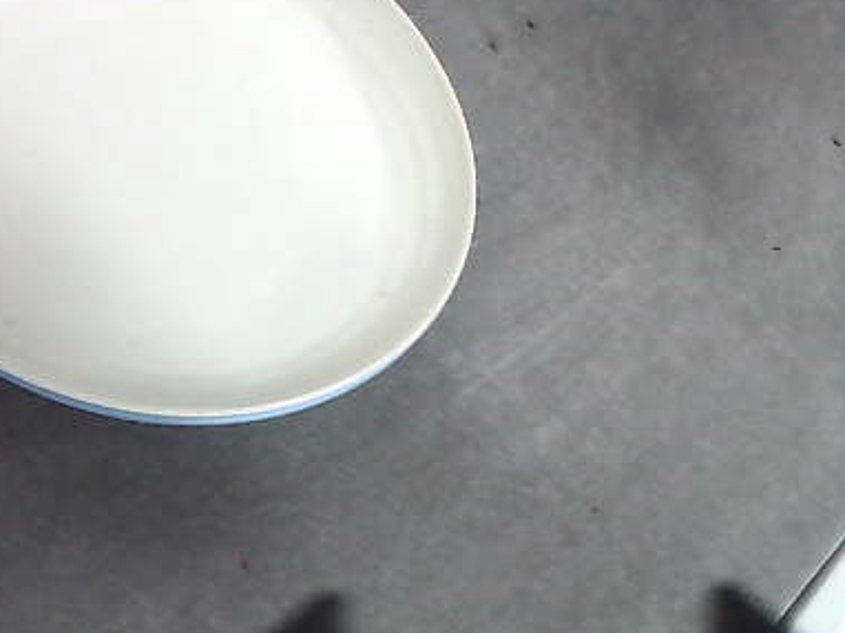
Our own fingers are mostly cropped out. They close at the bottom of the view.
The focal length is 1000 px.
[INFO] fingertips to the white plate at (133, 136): 27.9 centimetres.
